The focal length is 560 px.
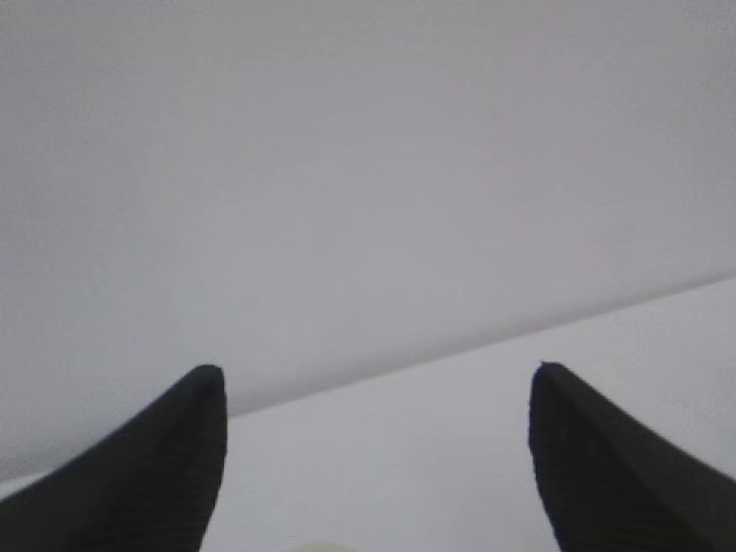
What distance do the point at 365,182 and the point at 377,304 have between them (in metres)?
0.122

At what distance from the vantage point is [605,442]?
0.084 metres

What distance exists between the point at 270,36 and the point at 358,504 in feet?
1.065

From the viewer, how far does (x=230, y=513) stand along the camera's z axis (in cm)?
37.9

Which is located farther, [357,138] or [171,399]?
[357,138]

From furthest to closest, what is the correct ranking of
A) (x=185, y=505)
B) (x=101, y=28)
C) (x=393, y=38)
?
(x=393, y=38) → (x=101, y=28) → (x=185, y=505)

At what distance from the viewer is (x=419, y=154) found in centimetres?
48.2

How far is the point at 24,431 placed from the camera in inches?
17.64

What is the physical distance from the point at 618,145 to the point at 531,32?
162 millimetres

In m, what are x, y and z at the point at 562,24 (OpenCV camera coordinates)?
(0.163, -0.195, 0.478)

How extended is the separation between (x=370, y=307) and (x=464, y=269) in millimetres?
101

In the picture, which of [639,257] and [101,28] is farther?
[639,257]

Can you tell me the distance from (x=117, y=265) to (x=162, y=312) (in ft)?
0.174

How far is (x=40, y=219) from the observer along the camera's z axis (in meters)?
0.390

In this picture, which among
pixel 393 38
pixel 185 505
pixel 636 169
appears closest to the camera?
pixel 185 505

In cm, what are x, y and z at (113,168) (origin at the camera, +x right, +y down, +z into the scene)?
(-17.6, -6.1, 39.4)

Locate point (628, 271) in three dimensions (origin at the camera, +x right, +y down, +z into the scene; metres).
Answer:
(0.294, 0.017, 0.642)

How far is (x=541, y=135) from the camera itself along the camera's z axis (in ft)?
1.711

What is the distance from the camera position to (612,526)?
81 millimetres

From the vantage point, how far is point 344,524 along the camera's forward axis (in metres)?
0.367

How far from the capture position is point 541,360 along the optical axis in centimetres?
53.6

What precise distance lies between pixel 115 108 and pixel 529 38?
327 mm

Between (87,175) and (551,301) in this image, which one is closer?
(87,175)
